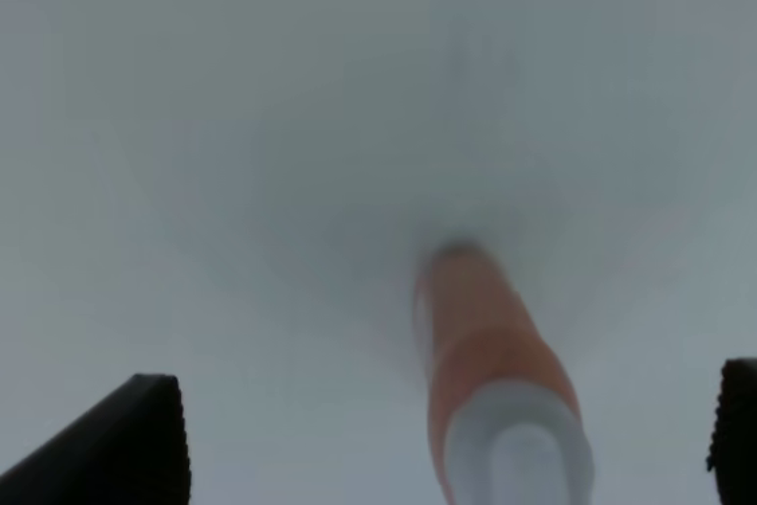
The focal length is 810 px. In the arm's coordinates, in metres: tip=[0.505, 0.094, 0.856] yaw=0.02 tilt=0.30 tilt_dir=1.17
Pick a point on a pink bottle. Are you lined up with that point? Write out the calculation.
Pink bottle: at (490, 379)
Spot straight below the gripper: (395, 236)
Error right in the image ≈ 0.011 m
Error up in the image ≈ -0.010 m
Image right, in the arm's axes = (cos(yaw), sin(yaw)) = (cos(0.02), sin(0.02)) = (1.000, 0.020)
Image up, in the arm's axes = (-sin(yaw), cos(yaw)) = (-0.020, 1.000)
Move = error right × image right + error up × image up = 0.011 × (1.000, 0.020) + (-0.010) × (-0.020, 1.000) = (0.011, -0.010) m
Target = tip + move = (0.505, 0.094) + (0.011, -0.010) = (0.516, 0.084) m
Distance to move = √(0.011² + (-0.010)²) = 0.015 m
Lined up (within 0.02 m)? 0.015 < 0.02, so yes
